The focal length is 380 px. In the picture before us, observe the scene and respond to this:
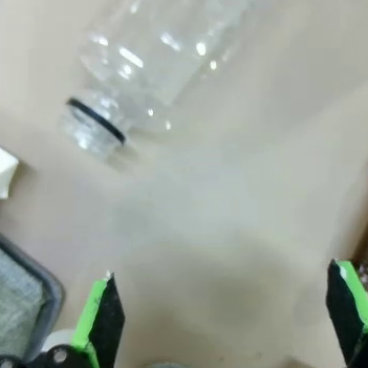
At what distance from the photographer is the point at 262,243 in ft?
0.825

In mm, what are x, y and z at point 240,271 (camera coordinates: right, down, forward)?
(37, 59, 249)

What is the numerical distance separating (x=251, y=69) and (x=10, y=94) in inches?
6.89

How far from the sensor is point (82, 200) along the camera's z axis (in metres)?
0.249

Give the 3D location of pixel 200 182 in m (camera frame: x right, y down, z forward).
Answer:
(0.011, -0.001, 0.254)

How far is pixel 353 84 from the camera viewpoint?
0.267m

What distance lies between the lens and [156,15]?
266 mm

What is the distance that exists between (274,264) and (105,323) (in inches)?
6.16

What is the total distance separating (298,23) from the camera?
0.271 m

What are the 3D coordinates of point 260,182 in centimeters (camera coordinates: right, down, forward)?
(5.2, -0.1, 25.6)

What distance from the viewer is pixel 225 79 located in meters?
0.262

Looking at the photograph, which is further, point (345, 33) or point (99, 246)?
point (345, 33)

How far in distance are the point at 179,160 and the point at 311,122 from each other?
0.099m

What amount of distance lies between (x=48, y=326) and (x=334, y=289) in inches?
7.42

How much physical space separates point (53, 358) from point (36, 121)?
0.196 m

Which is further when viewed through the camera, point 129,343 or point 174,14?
point 174,14

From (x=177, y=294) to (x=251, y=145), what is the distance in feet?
0.369

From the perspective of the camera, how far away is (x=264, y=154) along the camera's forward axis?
258 millimetres

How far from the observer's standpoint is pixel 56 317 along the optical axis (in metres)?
0.237

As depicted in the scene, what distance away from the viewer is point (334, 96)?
265mm
